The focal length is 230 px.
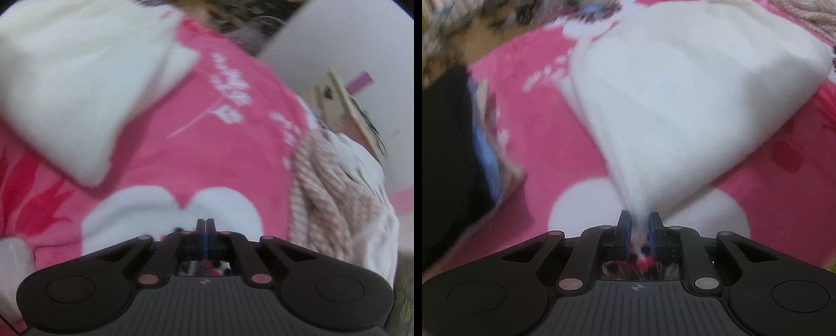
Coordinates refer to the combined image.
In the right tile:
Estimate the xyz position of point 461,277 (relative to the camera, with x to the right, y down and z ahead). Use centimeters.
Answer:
(-5.5, 3.6, 5.5)

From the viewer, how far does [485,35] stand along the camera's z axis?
1808 mm

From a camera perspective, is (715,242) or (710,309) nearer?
(710,309)

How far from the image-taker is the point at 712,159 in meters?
0.163

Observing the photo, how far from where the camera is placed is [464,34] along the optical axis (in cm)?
178.5

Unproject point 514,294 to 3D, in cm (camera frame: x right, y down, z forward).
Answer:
(-3.3, 3.6, 5.4)

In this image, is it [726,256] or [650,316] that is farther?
[726,256]

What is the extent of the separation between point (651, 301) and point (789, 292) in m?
0.041

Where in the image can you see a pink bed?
(552,145)

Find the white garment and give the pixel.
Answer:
(687,83)

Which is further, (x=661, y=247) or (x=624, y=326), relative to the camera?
(x=661, y=247)

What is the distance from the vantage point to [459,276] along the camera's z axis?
0.181 feet

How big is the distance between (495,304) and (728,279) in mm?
78

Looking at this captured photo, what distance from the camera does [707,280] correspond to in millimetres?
63

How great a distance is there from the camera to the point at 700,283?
0.202ft

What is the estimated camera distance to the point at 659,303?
55mm

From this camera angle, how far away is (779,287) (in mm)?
52

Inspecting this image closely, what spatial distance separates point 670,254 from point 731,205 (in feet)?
0.332

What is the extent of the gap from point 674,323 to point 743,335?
0.018m
